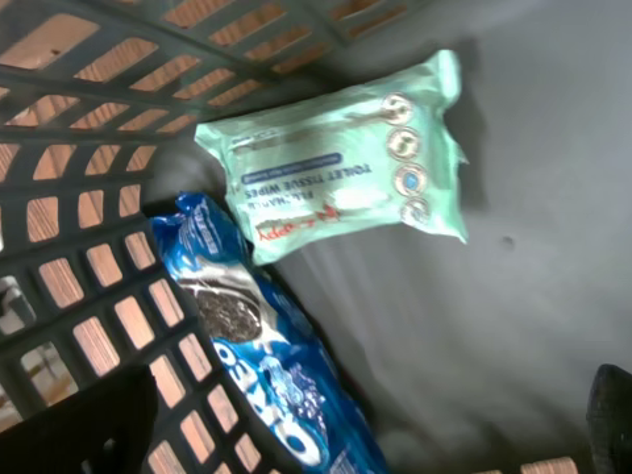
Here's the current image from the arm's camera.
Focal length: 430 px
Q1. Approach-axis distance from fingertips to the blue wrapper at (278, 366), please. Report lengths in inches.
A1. 4.0

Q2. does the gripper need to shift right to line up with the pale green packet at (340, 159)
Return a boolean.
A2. False

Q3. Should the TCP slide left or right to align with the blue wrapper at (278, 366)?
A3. left

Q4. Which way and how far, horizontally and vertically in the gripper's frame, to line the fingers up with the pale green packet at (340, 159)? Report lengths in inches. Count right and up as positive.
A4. -0.4, 0.8

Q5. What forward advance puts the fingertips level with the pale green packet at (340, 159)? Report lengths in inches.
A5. 4.4

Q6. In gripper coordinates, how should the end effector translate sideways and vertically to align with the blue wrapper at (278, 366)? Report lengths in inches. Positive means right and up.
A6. -1.8, -3.5

